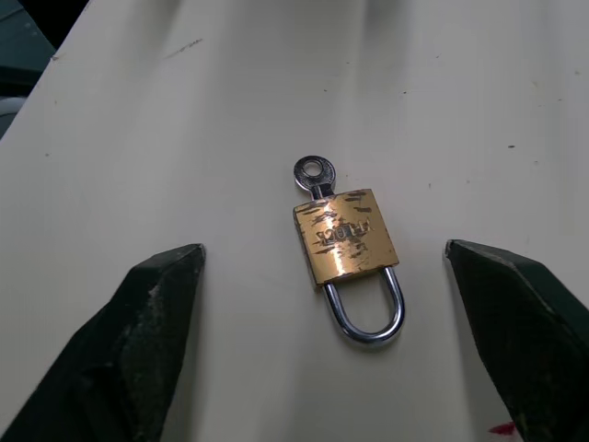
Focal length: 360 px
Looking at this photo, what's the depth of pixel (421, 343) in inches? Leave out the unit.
3.8

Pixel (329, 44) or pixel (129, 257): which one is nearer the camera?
pixel (129, 257)

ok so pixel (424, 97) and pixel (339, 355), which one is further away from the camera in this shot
pixel (424, 97)

